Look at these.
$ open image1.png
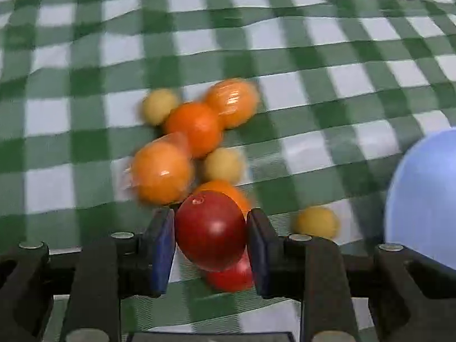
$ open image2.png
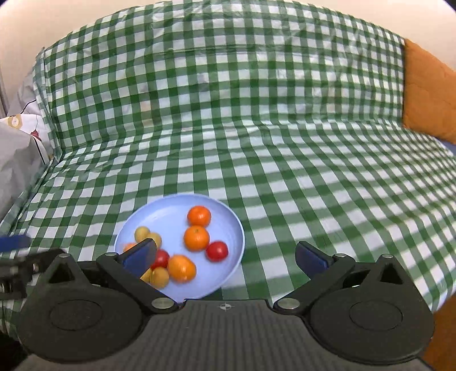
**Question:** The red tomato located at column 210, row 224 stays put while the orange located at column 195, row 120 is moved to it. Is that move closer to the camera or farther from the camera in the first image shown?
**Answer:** closer

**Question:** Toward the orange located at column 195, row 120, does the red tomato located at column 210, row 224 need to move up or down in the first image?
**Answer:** up

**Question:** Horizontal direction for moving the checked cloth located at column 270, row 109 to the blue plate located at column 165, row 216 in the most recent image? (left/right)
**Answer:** left

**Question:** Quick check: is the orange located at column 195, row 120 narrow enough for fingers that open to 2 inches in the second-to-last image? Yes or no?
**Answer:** yes

